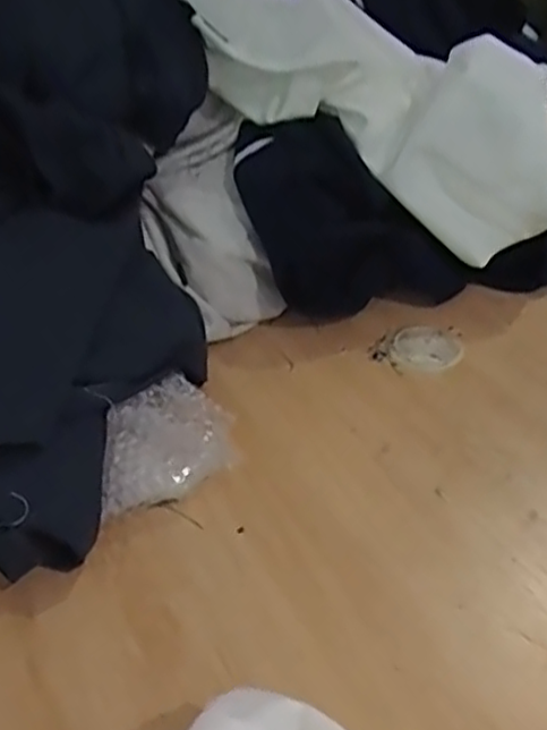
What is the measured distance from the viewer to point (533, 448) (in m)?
0.612

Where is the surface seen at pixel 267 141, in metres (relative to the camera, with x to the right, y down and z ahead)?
(-0.005, -0.209, 0.735)

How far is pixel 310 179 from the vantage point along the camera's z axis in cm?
71.0

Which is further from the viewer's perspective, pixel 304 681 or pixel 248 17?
pixel 248 17

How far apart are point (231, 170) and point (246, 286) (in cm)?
11.3

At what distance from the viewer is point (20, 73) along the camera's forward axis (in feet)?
2.279

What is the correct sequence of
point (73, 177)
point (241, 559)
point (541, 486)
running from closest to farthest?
1. point (241, 559)
2. point (541, 486)
3. point (73, 177)

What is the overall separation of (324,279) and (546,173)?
22.0 cm

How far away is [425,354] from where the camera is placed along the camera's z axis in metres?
0.708

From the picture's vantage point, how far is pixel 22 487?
50.4 centimetres

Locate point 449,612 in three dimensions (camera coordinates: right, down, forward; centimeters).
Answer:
(11.2, 15.9, 49.7)

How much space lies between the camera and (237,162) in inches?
28.83

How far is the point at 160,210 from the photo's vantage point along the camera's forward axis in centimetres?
73.5

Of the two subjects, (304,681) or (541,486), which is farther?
(541,486)

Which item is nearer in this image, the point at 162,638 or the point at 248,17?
the point at 162,638

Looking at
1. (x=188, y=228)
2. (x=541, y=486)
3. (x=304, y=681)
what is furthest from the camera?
(x=188, y=228)

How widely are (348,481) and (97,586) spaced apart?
0.199 metres

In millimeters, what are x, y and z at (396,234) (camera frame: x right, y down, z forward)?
(116, -122, 734)

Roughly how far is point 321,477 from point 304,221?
25.3cm

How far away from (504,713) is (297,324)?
400mm

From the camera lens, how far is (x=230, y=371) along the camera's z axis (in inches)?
27.99

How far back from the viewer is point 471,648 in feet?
1.557

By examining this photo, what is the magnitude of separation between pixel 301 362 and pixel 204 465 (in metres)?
0.167
